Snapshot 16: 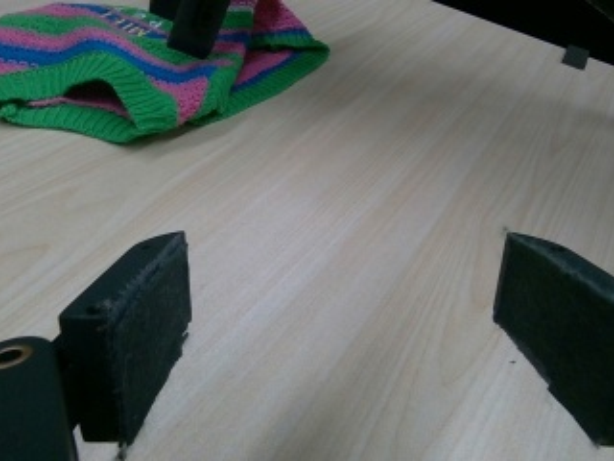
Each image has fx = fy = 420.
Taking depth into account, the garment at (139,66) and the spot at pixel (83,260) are 12.1 cm apart.
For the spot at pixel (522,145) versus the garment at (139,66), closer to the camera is the garment at (139,66).
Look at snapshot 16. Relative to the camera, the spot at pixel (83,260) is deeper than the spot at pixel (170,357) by 9.3 cm.
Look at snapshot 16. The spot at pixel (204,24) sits 22.9 cm from the camera.
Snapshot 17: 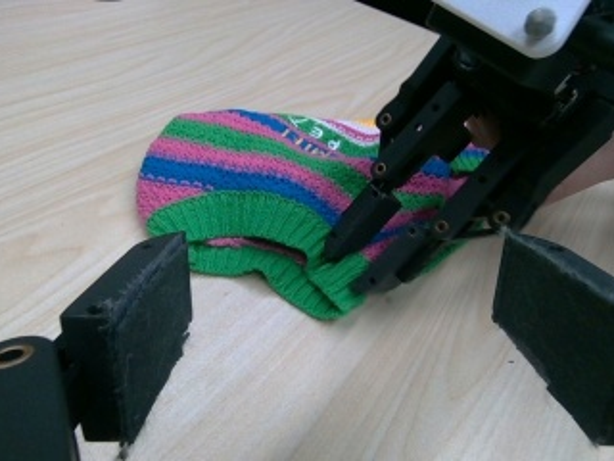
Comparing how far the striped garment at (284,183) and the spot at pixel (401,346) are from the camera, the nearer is the spot at pixel (401,346).
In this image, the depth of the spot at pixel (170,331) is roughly 8.2 cm.
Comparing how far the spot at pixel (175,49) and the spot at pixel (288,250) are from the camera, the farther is the spot at pixel (175,49).
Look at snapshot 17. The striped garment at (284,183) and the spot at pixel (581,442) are 17.2 cm apart.
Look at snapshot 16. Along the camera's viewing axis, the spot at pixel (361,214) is 21.9 cm out.
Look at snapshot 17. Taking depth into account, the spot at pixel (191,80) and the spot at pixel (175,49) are 5.3 cm apart.
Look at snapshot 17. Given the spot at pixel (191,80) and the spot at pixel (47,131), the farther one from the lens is the spot at pixel (191,80).
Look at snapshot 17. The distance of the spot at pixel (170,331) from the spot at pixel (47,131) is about 22.5 cm.
